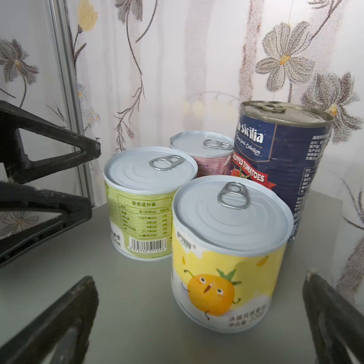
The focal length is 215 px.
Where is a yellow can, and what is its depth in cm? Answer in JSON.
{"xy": [227, 252], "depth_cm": 10.6}
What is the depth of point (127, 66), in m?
0.542
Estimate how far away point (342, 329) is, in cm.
7.2
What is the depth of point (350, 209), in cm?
37.5
